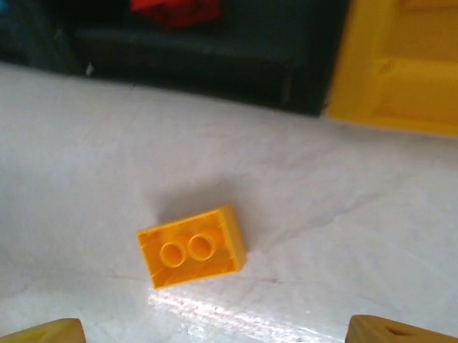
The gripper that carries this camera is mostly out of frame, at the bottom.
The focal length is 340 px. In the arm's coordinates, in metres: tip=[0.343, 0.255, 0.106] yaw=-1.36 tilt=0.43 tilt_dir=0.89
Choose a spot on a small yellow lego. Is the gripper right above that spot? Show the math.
Small yellow lego: pixel (200, 246)
Where the gripper would land: (261, 252)
Error right in the image ≈ -0.028 m
Error up in the image ≈ 0.007 m
Image right, in the arm's axes = (cos(yaw), sin(yaw)) = (cos(-1.36), sin(-1.36)) = (0.209, -0.978)
Image up, in the arm's axes = (-sin(yaw), cos(yaw)) = (0.978, 0.209)
Move = error right × image right + error up × image up = -0.028 × (0.209, -0.978) + 0.007 × (0.978, 0.209) = (0.001, 0.029) m
Target = tip + move = (0.343, 0.255) + (0.001, 0.029) = (0.344, 0.284) m
Length of the move = √(0.001² + 0.029²) = 0.029 m
Lined up (within 0.02 m)? 0.029 ≥ 0.02, so no
